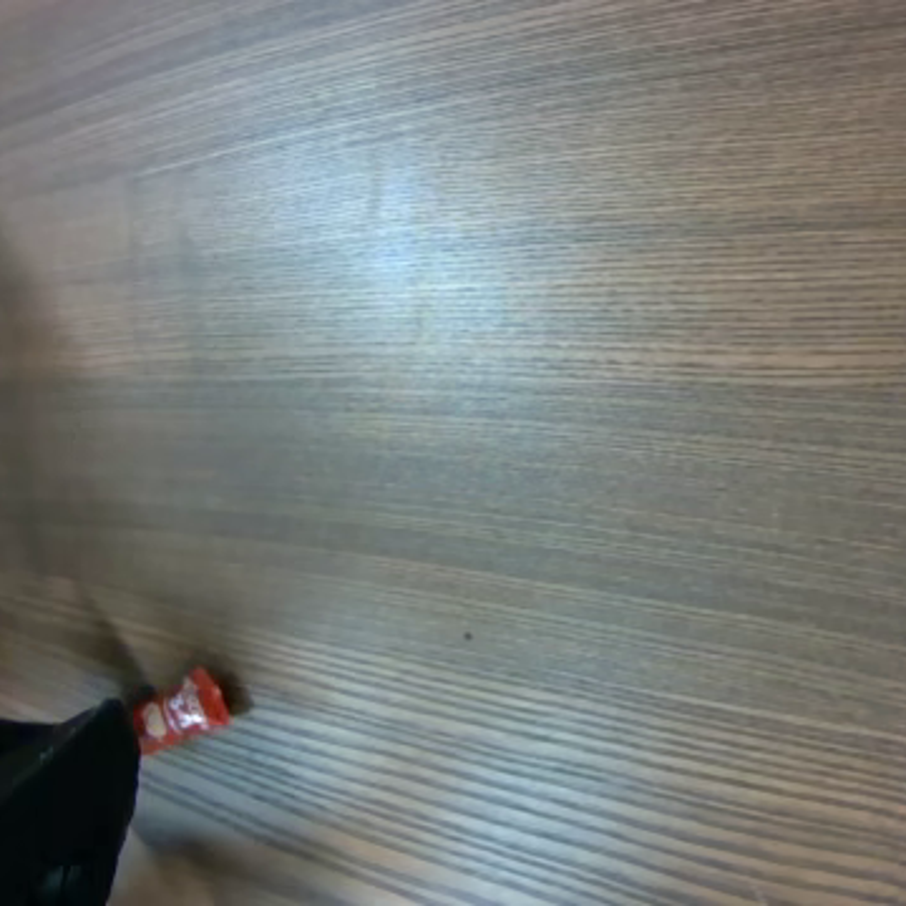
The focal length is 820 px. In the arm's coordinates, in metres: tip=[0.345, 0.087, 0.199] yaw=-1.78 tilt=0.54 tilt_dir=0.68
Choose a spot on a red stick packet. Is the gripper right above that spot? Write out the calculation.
Red stick packet: pixel (187, 713)
Where the gripper would land: (784, 497)
Error right in the picture: about -0.288 m
Error up in the picture: about -0.133 m
Picture right, in the arm's axes = (cos(yaw), sin(yaw)) = (cos(-1.78), sin(-1.78)) = (-0.208, -0.978)
Picture up, in the arm's axes = (-sin(yaw), cos(yaw)) = (0.978, -0.208)
Move = error right * picture right + error up * picture up = -0.288 * (-0.208, -0.978) + (-0.133) * (0.978, -0.208) = (-0.070, 0.309) m
Target = tip + move = (0.345, 0.087) + (-0.070, 0.309) = (0.275, 0.396) m
Distance to move = sqrt((-0.070)^2 + 0.309^2) = 0.317 m
Lined up (within 0.02 m)? 0.317 >= 0.02, so no
